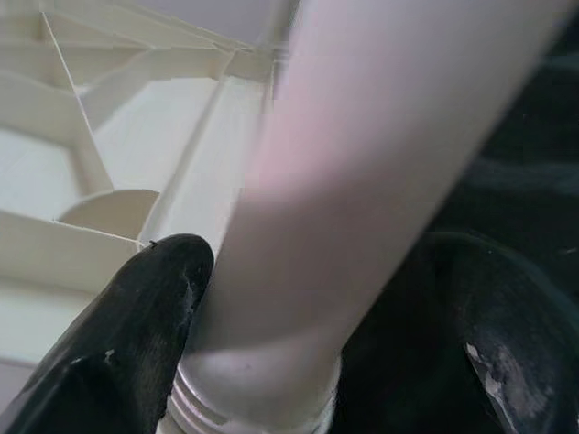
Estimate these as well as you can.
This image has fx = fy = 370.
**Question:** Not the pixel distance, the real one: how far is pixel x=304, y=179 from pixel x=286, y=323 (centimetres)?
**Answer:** around 3.2 cm

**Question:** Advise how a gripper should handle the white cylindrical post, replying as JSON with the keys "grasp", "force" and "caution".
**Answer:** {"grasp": "close the fingers on opposite sides of the round shaft", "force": "firm but moderate", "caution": "the surface looks smooth, so watch for slipping or twisting"}

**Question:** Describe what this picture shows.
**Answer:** A close-up shows a smooth white cylindrical post between dark gripper fingers, with the ribbed underside of a white plastic piece behind it and a dark area to the right.

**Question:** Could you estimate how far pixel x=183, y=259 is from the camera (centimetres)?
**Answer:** around 7.9 cm

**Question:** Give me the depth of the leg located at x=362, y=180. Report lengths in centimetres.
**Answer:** around 6.5 cm

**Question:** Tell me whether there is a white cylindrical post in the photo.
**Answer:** Yes, a white cylindrical post is in view.

